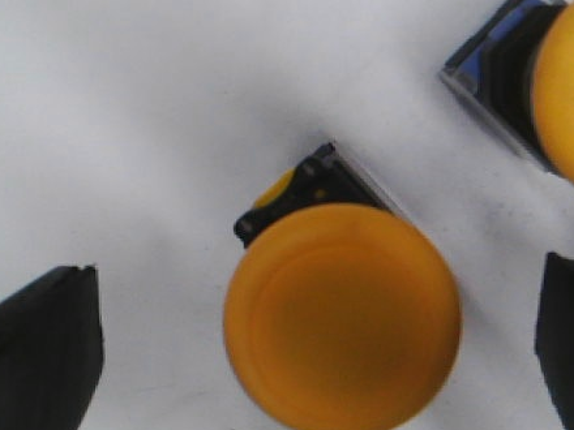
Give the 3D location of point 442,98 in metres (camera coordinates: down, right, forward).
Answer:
(-0.031, 0.042, 0.169)

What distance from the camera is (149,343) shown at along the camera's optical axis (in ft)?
0.62

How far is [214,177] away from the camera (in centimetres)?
17.7

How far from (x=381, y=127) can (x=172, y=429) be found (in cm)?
10.6

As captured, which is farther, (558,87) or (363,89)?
(363,89)

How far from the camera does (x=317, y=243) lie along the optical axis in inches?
3.98

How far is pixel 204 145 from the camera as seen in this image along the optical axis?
17.5 centimetres

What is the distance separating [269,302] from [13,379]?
37mm

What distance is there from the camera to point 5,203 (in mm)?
182

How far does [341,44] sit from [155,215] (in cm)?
6.9

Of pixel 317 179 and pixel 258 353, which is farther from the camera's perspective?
pixel 317 179

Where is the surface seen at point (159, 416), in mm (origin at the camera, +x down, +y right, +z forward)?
(57, -36, 194)

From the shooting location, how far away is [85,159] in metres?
0.18

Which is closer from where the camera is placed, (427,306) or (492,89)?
(427,306)

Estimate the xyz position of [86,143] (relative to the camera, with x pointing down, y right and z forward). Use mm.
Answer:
(-19, -54, 177)

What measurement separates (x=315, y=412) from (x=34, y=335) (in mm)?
44

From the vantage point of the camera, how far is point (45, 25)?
17.1 cm

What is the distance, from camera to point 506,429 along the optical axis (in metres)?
0.19

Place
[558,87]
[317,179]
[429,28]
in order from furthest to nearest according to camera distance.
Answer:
[429,28], [317,179], [558,87]

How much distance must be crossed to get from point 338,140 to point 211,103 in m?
0.04

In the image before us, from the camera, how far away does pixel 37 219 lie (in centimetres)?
18.3

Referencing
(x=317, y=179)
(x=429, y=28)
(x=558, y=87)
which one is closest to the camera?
(x=558, y=87)
